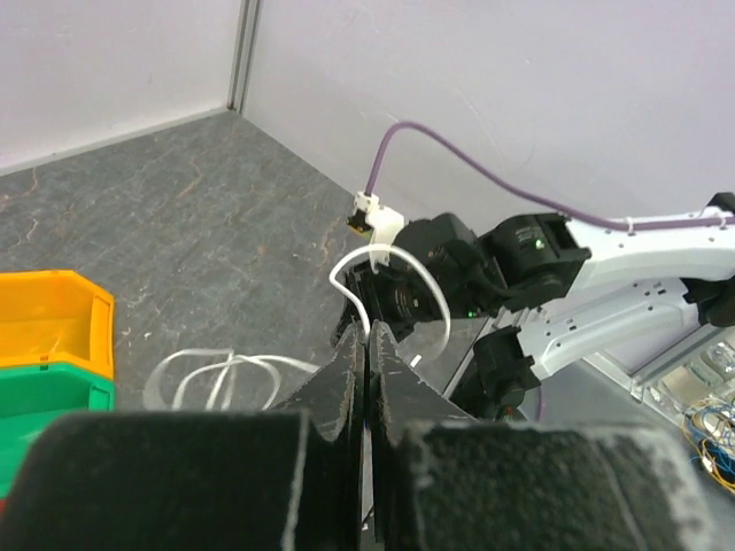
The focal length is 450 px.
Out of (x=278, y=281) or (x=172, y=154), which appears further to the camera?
(x=172, y=154)

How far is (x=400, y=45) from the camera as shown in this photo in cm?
77.5

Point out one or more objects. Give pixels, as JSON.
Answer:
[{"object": "thin strand", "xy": [362, 310]}]

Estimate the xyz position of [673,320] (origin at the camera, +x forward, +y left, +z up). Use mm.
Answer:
(503, -337, -50)

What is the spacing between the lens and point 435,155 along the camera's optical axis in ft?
2.760

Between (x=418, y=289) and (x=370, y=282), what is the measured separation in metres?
0.073

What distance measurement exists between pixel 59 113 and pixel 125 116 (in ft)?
0.390

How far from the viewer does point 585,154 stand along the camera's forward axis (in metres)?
0.713

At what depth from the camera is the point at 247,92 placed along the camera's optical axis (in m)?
0.994

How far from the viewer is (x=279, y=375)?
1.958ft

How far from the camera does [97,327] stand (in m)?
0.509

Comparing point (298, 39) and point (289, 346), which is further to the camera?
point (298, 39)

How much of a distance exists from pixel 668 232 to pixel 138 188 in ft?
2.422

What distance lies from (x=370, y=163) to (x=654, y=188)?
50.8cm

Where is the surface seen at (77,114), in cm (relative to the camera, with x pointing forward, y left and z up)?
(72.9, 48.6, 26.6)

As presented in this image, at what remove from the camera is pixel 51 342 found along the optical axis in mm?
519

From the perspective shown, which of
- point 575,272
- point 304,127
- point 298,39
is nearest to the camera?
point 575,272

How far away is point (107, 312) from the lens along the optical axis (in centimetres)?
53.2
